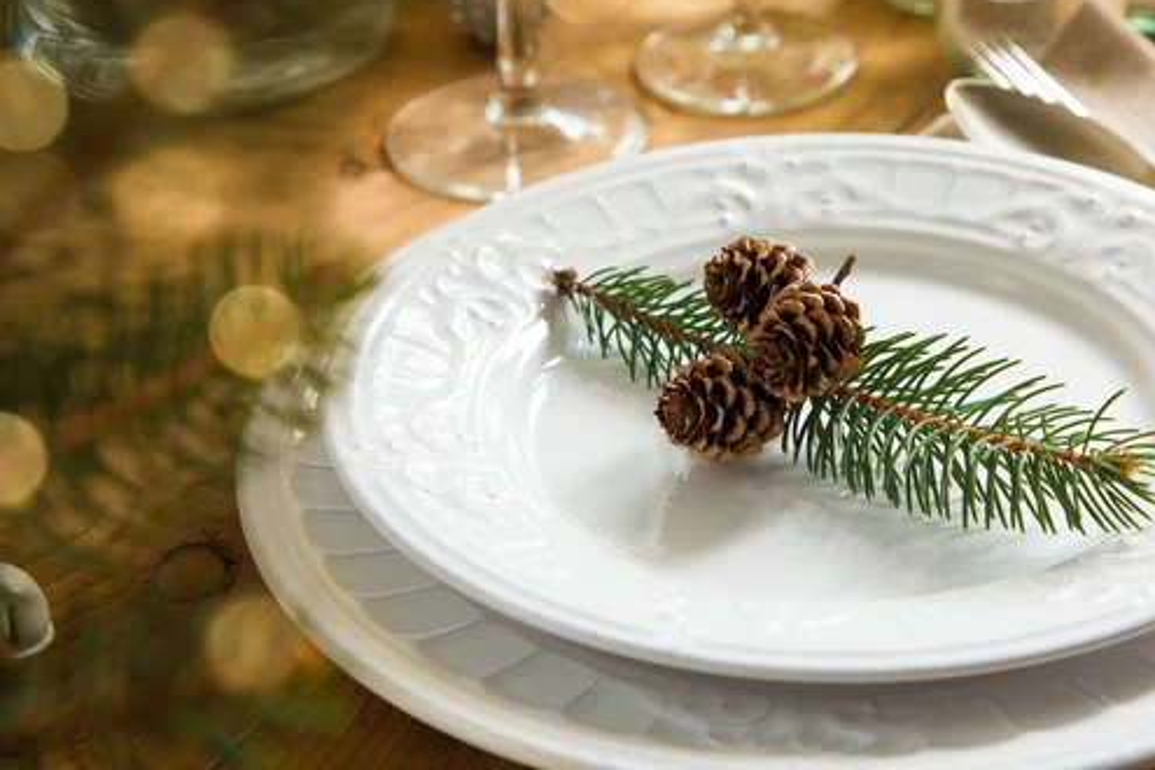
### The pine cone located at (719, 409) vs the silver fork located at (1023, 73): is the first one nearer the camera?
yes

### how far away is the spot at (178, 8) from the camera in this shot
0.373 metres

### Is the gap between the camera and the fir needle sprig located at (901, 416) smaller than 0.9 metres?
yes

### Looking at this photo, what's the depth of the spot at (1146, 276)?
0.568 metres

